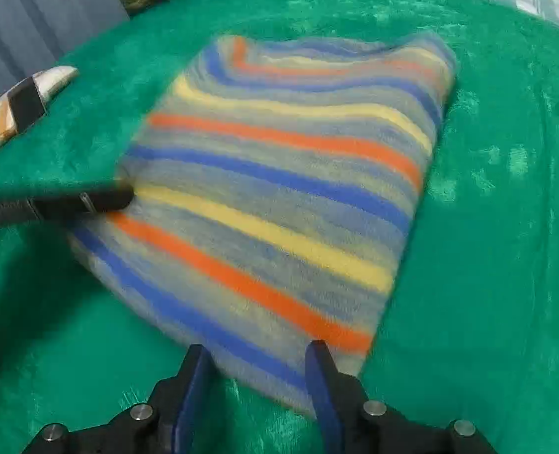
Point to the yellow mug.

Yellow mug not visible

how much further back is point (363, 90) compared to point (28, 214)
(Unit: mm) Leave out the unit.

54

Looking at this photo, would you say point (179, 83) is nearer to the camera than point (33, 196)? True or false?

False

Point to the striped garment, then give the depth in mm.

(289, 192), 133 mm

